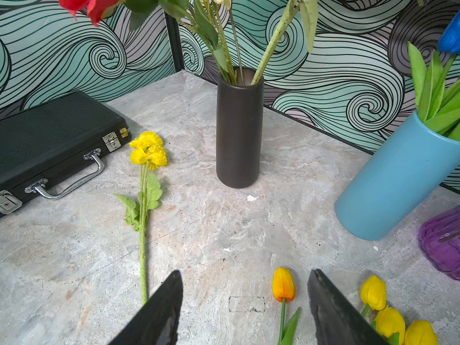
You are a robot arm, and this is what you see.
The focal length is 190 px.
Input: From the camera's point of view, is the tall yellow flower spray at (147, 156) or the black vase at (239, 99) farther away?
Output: The tall yellow flower spray.
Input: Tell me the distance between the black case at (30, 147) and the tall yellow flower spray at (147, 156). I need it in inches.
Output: 8.3 inches.
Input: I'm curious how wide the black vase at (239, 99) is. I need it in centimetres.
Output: 8.0 centimetres.
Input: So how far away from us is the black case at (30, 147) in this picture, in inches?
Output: 14.8 inches.
